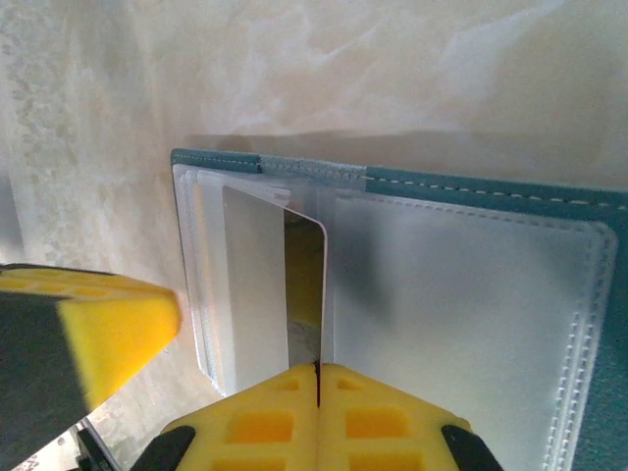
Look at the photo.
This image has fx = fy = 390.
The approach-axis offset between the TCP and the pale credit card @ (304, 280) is 2.7 centimetres.
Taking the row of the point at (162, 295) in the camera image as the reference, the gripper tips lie below it.
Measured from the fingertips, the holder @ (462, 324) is 3.7 centimetres away.
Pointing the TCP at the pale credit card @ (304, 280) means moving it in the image up.
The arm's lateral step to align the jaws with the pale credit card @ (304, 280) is 0.3 centimetres to the left.
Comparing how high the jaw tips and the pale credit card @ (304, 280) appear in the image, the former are lower.
